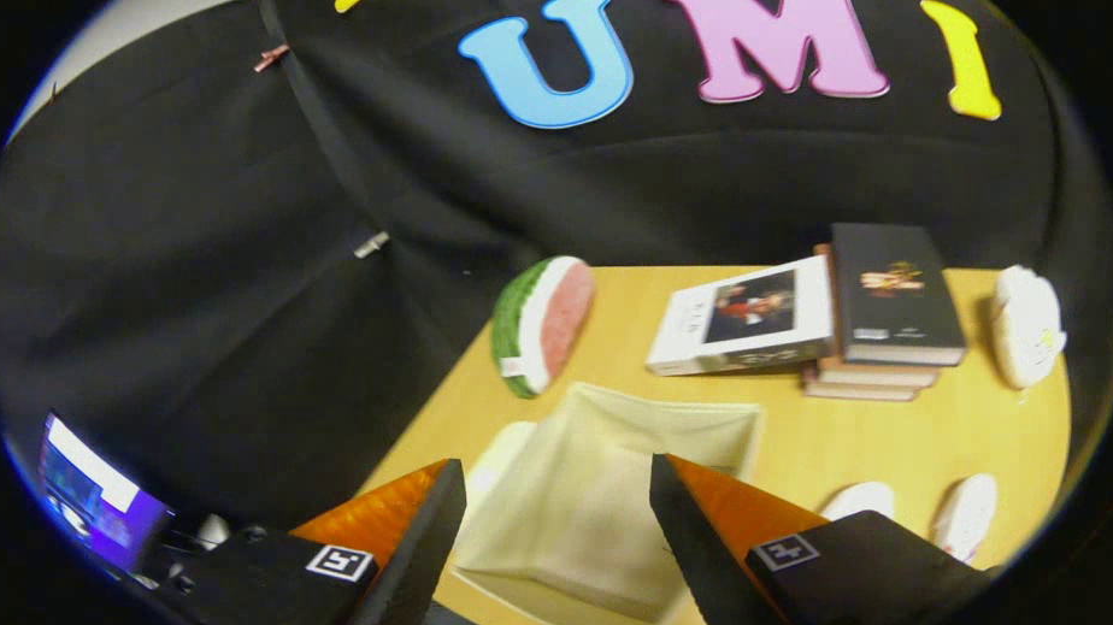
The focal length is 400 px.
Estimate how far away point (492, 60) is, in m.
0.640
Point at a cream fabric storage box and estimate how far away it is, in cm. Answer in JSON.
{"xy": [673, 412], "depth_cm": 33.0}
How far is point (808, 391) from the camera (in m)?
0.433
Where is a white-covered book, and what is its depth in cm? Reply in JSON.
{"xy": [746, 317], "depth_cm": 48.9}
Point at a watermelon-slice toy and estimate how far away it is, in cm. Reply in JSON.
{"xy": [542, 324], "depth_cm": 58.9}
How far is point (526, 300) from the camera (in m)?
0.617
